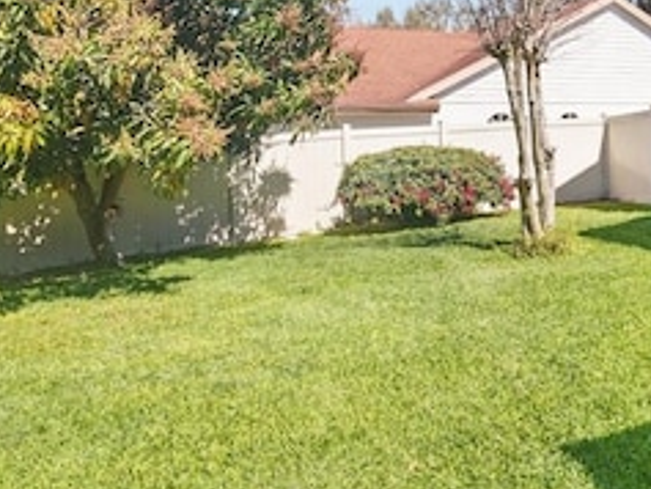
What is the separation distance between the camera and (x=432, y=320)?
23.1 feet

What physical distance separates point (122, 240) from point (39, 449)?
734cm

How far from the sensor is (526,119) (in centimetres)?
963

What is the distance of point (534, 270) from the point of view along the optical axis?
339 inches

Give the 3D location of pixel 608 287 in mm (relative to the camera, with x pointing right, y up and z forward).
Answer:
(2635, -421, 7561)

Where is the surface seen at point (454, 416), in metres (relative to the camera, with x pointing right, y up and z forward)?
(0.75, -0.96, 4.86)

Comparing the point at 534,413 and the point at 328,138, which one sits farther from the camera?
the point at 328,138

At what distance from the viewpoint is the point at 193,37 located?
33.1 ft

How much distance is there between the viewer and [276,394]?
5.61 metres

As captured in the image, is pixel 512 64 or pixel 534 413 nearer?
pixel 534 413

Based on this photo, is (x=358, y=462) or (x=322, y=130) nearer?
(x=358, y=462)

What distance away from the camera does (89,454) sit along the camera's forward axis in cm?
498

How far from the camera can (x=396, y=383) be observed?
218 inches

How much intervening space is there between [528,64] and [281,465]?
6.25 metres

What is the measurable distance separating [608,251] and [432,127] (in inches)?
216

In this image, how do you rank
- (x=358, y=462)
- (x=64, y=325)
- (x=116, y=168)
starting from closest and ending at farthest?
(x=358, y=462) → (x=64, y=325) → (x=116, y=168)

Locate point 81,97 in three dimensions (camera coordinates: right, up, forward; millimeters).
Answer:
(-2125, 1370, 8080)

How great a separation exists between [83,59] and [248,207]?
18.3 ft

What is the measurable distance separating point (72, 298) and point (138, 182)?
3051mm

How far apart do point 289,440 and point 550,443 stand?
1402mm

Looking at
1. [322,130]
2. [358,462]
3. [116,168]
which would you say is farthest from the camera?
[322,130]

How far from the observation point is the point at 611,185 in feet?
51.1

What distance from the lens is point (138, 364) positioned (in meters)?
6.62
